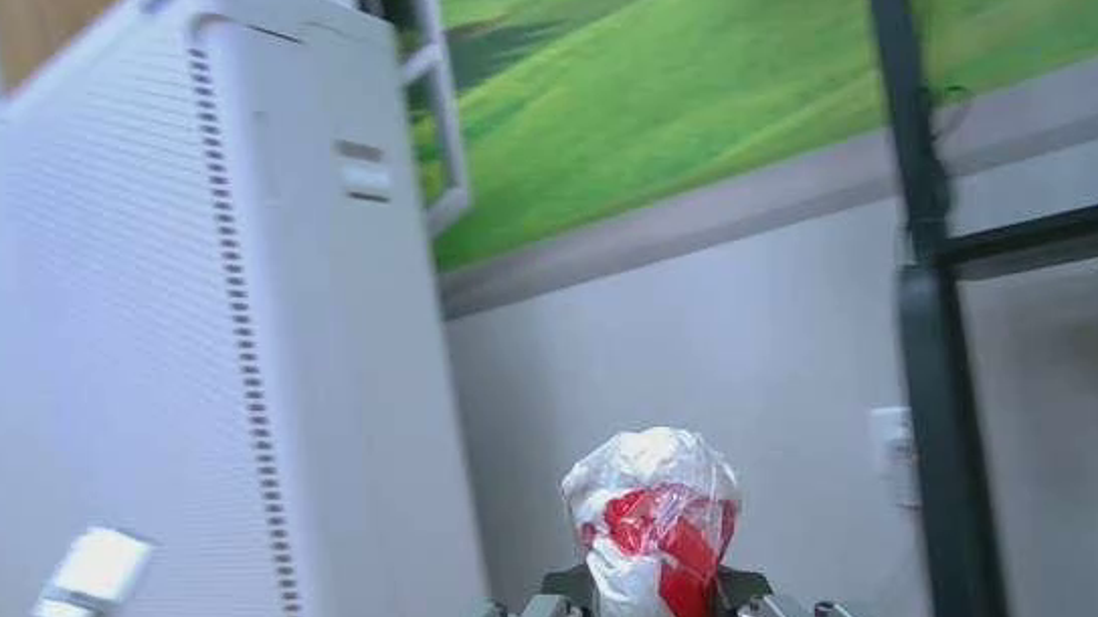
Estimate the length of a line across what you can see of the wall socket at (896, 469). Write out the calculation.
Real size ≈ 12.5 cm
Edge pixels: (889, 407), (901, 507)
Size in pixels = sqrt((901 - 889)^2 + (507 - 407)^2) = 101 px
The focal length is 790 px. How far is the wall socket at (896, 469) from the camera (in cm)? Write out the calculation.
Distance = focal length * real size / size in pixels = 790 * 12.5 / 101 = 97.8 cm
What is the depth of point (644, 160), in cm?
114.3
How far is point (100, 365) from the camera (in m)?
1.033
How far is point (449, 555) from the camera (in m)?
1.029
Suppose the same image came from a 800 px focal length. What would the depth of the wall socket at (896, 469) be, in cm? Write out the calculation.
Distance = focal length * real size / size in pixels = 800 * 12.5 / 101 = 99.0 cm
